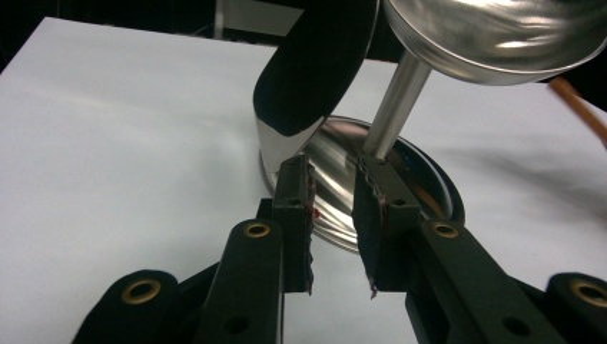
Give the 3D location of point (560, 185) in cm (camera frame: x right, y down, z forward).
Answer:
(23.9, 1.2, 28.7)

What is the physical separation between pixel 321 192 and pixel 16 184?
6.19 inches

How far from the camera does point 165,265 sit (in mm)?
137

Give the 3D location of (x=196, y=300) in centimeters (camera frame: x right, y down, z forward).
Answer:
(-2.2, 2.6, 6.3)

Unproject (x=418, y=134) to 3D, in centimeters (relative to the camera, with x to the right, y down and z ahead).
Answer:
(11.0, -3.7, 29.8)

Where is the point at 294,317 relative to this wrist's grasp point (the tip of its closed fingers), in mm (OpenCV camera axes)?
(-14, 55, 20)

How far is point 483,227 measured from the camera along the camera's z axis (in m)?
0.213

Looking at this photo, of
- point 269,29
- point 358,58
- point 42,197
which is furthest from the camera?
point 269,29

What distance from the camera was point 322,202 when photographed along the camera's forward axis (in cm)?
18.7

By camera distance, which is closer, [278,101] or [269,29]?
[278,101]

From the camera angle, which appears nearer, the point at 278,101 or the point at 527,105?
the point at 278,101

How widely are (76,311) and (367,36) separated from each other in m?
0.153

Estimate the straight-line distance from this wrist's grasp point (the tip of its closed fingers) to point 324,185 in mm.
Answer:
84

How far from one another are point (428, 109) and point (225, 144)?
243mm

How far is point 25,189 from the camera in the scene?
0.149 meters

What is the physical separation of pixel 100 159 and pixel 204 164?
0.056 metres

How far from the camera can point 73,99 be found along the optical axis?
21.1 cm

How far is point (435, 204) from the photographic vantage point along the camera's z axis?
0.687 feet

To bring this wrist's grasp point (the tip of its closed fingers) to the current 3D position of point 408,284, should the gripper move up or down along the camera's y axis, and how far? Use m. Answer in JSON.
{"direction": "down", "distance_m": 0.020}

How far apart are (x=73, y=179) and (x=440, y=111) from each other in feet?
1.135

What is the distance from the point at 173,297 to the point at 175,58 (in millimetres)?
291

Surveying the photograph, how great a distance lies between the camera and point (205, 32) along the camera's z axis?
72.17 inches

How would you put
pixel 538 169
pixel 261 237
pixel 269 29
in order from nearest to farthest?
pixel 261 237 < pixel 538 169 < pixel 269 29

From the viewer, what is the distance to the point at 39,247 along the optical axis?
0.130 metres

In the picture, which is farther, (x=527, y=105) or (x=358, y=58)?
(x=527, y=105)

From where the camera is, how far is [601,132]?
0.779 ft

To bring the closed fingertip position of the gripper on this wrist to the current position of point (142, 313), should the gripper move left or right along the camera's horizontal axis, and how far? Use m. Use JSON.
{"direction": "left", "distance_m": 0.036}
